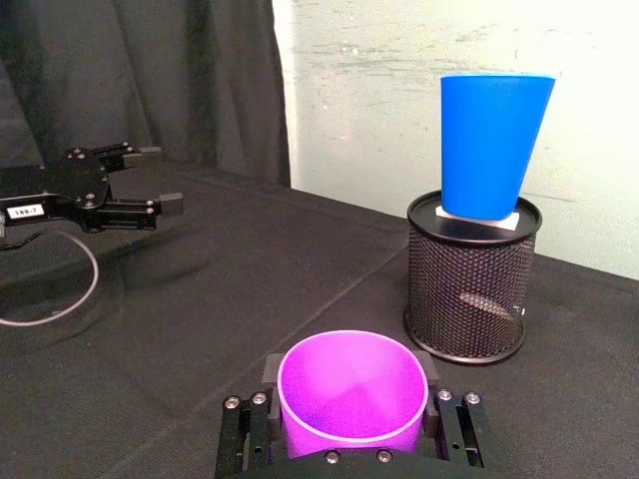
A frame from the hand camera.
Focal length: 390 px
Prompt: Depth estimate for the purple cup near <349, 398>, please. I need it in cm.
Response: approximately 16.6 centimeters

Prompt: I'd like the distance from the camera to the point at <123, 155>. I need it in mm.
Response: approximately 362 millimeters

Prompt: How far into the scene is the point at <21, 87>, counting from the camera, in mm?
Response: approximately 620 millimeters

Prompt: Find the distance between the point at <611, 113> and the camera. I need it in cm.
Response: approximately 55.1 centimeters

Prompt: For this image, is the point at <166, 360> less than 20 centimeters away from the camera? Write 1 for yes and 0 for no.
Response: 0

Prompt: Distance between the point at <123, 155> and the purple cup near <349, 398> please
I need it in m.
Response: approximately 0.312 meters

